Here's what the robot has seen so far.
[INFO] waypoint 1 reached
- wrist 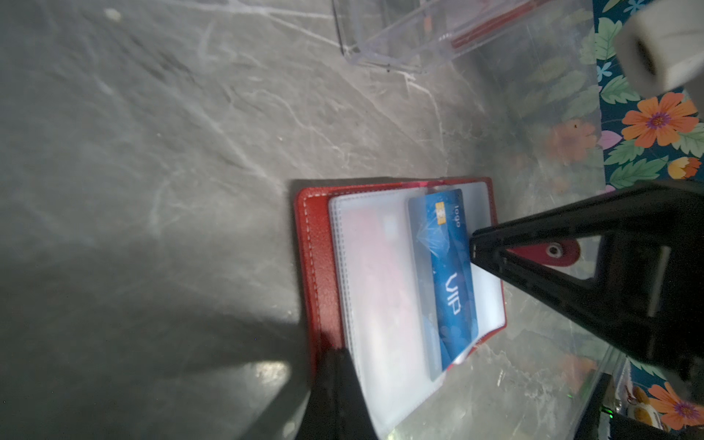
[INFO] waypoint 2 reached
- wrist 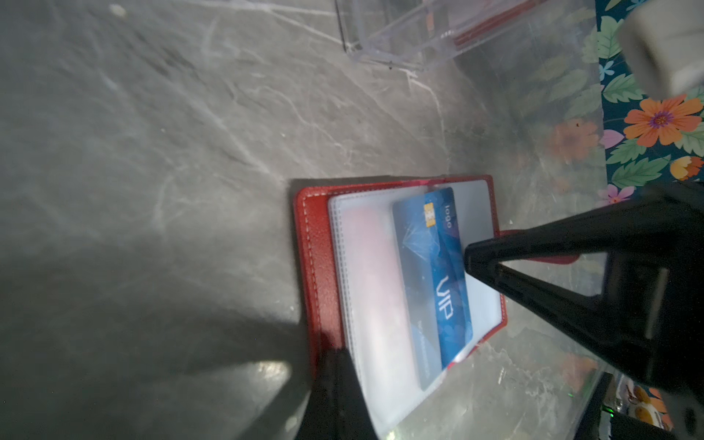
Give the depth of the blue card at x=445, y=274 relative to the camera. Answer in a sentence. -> The blue card at x=445, y=274 lies at roughly 133 mm from the camera.
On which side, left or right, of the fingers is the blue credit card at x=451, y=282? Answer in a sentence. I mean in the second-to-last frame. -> Relative to my fingers, the blue credit card at x=451, y=282 is on my right.
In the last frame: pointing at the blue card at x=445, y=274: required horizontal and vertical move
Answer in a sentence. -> To aim the arm at the blue card at x=445, y=274, jog it 59 mm to the right and 4 mm up.
